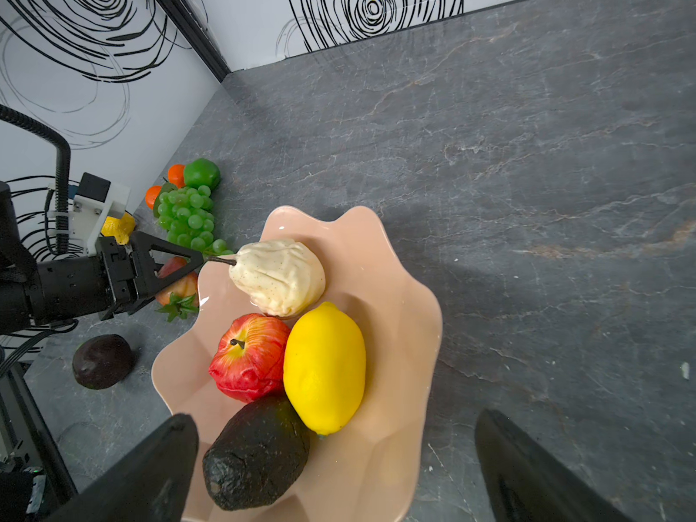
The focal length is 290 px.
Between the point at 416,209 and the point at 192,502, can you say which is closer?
the point at 192,502

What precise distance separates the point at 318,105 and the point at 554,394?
0.452 metres

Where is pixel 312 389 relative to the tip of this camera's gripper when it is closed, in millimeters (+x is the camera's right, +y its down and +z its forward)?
(-18, 30, 99)

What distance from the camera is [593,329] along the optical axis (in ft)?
0.668

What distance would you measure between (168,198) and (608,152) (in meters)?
0.500

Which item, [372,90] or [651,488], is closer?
[651,488]

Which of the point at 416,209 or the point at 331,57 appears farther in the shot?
the point at 331,57

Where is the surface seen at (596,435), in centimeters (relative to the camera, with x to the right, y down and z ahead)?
(14.7, 9.7, 18.2)

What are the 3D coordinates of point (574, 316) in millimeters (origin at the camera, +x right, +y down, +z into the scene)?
(157, 36, 211)

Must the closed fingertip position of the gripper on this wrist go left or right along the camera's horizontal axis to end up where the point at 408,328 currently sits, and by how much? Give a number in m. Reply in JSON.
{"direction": "right", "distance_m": 0.047}

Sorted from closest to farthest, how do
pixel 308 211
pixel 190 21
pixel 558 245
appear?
pixel 558 245 → pixel 308 211 → pixel 190 21

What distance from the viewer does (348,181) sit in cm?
36.1

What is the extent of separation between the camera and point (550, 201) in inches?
9.94

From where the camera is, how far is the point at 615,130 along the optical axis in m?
0.256

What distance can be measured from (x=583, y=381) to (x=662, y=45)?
0.294m

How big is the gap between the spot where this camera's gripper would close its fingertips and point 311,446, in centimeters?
15.6

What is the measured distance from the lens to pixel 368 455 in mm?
197

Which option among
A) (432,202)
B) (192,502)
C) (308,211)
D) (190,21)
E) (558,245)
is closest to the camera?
(192,502)

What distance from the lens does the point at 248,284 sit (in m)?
0.223

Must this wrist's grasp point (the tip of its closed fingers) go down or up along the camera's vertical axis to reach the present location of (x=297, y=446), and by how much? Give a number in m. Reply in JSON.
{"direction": "down", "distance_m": 0.067}

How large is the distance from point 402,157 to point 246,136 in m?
0.320

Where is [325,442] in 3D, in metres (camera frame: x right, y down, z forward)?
(-0.018, 0.128, 0.221)

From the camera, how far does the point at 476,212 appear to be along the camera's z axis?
0.275 metres

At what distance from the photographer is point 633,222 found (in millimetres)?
222

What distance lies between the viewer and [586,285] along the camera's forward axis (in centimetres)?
21.7

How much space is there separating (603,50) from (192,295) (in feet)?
1.640

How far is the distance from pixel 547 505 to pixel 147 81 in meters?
0.840
